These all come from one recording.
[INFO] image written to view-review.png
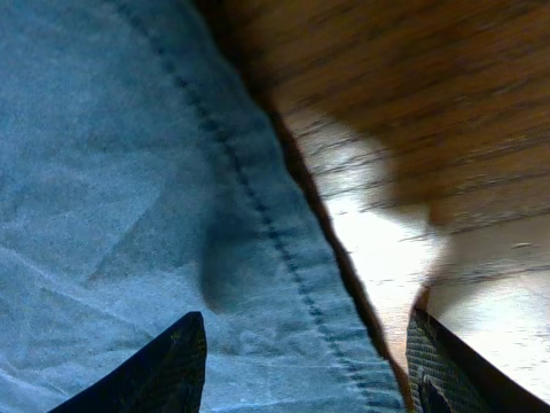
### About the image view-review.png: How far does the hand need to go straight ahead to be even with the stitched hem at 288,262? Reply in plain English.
0.010 metres more.

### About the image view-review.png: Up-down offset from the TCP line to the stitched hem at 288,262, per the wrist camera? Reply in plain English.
It's 0.018 metres up.

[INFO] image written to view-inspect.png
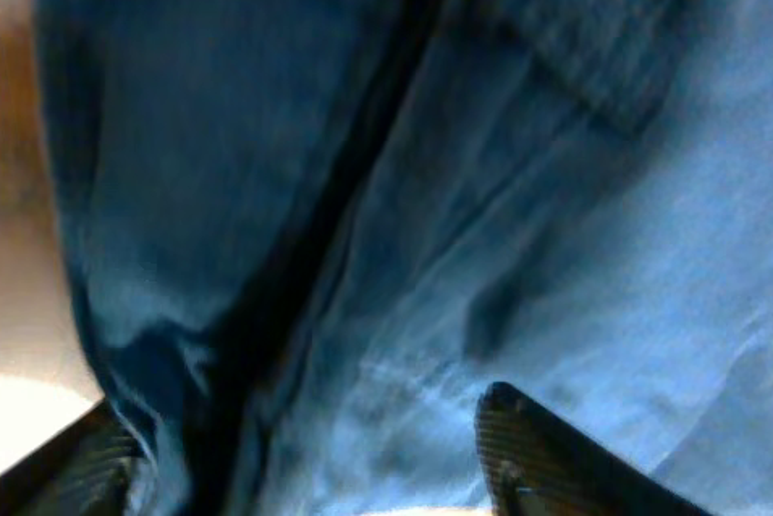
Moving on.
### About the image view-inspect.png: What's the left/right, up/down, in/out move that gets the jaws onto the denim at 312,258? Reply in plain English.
It's 0.001 metres right, 0.029 metres up and 0.005 metres forward.

